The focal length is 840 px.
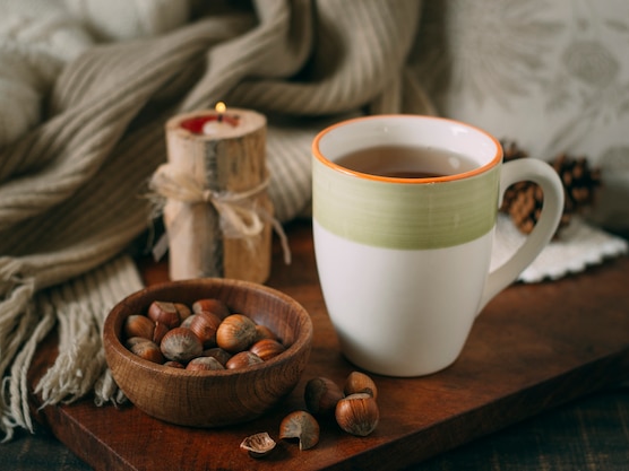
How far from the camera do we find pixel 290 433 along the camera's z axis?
53 centimetres

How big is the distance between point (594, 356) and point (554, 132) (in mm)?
306

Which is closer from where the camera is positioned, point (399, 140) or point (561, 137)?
point (399, 140)

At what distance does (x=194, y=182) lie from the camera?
70cm

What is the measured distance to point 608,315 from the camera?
0.71 m

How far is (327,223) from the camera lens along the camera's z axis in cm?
58

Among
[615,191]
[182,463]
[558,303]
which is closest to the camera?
[182,463]

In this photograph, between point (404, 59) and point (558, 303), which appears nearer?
point (558, 303)

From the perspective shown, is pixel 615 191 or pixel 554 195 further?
pixel 615 191

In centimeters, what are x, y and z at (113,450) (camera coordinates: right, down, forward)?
(-13, 14, 53)

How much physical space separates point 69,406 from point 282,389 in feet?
0.50

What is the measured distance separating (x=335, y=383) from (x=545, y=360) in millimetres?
165

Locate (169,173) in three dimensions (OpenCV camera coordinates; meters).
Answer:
(-0.12, -0.05, 0.70)

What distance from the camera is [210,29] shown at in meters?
0.88

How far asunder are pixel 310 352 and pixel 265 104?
1.15 ft

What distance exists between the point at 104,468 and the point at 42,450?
7 cm

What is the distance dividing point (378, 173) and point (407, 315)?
0.40 feet

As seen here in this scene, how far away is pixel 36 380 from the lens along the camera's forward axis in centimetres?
61

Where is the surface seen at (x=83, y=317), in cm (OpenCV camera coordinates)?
(-19, 7, 68)

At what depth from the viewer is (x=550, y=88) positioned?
863mm

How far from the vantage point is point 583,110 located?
0.85m

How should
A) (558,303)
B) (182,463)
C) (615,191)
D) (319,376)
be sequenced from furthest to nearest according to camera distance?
1. (615,191)
2. (558,303)
3. (319,376)
4. (182,463)

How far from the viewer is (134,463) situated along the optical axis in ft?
1.70
